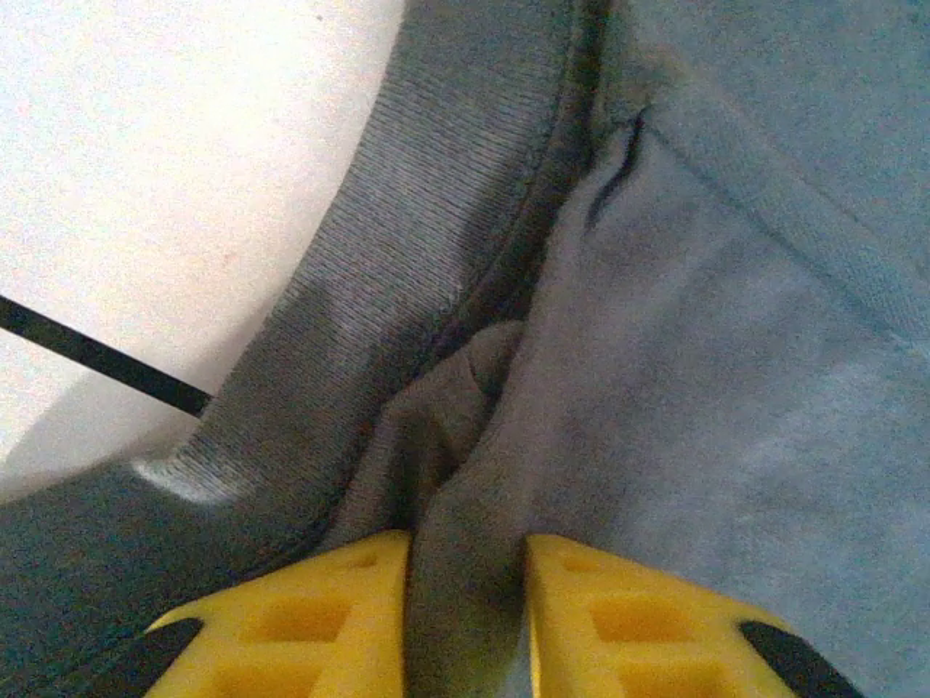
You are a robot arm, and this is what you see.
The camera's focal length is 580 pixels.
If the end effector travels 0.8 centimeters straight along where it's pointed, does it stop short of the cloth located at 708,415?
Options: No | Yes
Yes
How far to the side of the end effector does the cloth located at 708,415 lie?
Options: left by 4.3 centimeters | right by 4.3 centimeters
right by 4.3 centimeters
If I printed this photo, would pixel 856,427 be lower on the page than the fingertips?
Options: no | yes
no
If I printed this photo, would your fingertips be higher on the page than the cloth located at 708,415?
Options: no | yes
no
